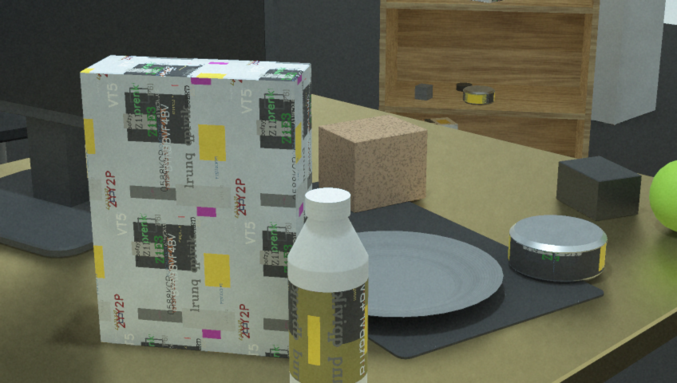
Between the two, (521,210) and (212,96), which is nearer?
(212,96)

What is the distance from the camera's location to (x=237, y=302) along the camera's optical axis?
81.5 centimetres

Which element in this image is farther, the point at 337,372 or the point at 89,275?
the point at 89,275

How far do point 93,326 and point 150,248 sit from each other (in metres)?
0.105

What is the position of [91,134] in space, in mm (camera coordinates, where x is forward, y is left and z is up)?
(793, 178, 41)

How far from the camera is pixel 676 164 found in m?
1.052

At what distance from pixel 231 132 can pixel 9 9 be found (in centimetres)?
40.4

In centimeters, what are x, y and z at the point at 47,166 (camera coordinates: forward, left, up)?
(111.3, 29.4, 2.5)

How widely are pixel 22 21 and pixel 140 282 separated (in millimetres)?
365

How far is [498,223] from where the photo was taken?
109.6 centimetres

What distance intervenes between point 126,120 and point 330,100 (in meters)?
0.798

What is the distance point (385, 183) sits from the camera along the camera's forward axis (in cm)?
112.6

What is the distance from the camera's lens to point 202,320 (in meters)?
0.825

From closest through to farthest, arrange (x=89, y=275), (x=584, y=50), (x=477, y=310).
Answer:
(x=477, y=310)
(x=89, y=275)
(x=584, y=50)

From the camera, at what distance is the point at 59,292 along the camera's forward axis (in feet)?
3.074

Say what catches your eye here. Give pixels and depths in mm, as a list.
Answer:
- plate [425,274]: 959 mm

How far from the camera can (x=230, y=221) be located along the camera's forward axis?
31.29 inches

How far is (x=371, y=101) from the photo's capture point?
413.5 cm
